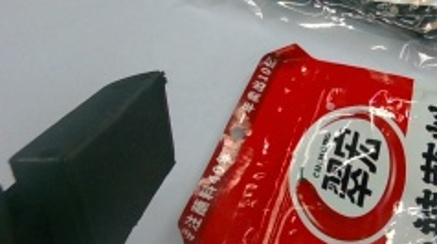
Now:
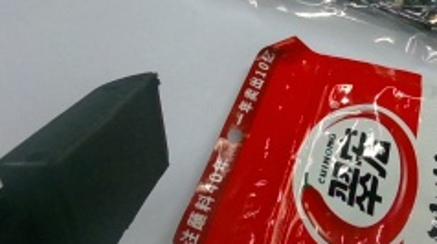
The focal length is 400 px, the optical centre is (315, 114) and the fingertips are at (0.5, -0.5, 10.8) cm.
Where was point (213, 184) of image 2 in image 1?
[216, 176]
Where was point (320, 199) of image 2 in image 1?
[314, 191]
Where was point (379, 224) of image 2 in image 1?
[368, 215]
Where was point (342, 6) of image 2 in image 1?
[340, 16]
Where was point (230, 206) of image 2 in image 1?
[230, 195]
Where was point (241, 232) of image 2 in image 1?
[240, 218]
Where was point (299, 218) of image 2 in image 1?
[294, 208]
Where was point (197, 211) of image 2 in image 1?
[200, 199]
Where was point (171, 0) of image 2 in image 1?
[184, 12]
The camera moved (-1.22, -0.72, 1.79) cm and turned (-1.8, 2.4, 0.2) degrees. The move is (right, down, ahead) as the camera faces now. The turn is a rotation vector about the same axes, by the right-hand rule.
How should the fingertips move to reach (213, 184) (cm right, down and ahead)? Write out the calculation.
Match in image 1: (216, 176)
Lens distortion: small
Without the rotation = (216, 176) rotated by (1.8, -2.4, -0.2) degrees = (199, 164)
Shift in y = 164 - 184 = -20 px
Pixels from centre = 164 - 114 = 50 px
Depth = (focal length * move down - pixels from centre * move ahead) / shift = (400 * (-0.72) - 50 * 1.79) / (-20) = (-288 - 89.5) / (-20) = -377.5 / (-20) = 18.9 cm
Right of the camera = (x - centre x) * depth / focal length = (213 - 315) * 18.9 / 400 = -4.8 cm
Down from the camera = (y - centre y) * depth / focal length = (184 - 114) * 18.9 / 400 = 3.3 cm
From the fingertips = (right, down, depth) - fingertips = (-4.8, 3.3, 18.9) - (0.5, -0.5, 10.8) = (-5.3, 3.8, 8.1) cm
Is that point where the fingertips would close? no
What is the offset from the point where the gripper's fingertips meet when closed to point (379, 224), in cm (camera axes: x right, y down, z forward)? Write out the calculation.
Match in image 1: (368, 215)
Lens distortion: small
Without the rotation = (368, 215) rotated by (1.8, -2.4, -0.2) degrees = (351, 201)
Shift in x = 351 - 379 = -28 px
Pixels from centre = 351 - 315 = 36 px
Depth = (focal length * move right - pixels from centre * move ahead) / shift = (400 * (-1.22) - 36 * 1.79) / (-28) = (-488 - 64.44) / (-28) = -552.44 / (-28) = 19.7 cm
Right of the camera = (x - centre x) * depth / focal length = (379 - 315) * 19.7 / 400 = 3.2 cm
Down from the camera = (y - centre y) * depth / focal length = (224 - 114) * 19.7 / 400 = 5.4 cm
From the fingertips = (right, down, depth) - fingertips = (3.2, 5.4, 19.7) - (0.5, -0.5, 10.8) = (2.7, 5.9, 8.9) cm
Is that point where the fingertips would close? no
